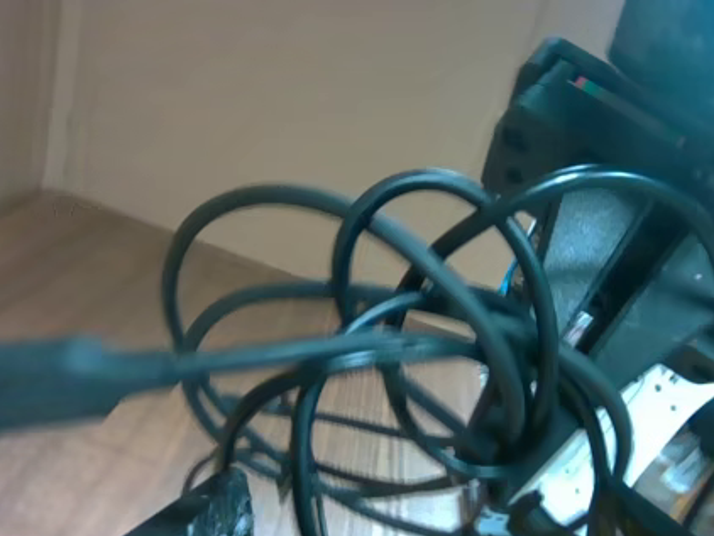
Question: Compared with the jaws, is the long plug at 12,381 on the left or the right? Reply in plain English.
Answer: I'm going with left.

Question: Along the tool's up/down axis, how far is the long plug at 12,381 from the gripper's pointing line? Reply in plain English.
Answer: The long plug at 12,381 is 2.4 cm up.

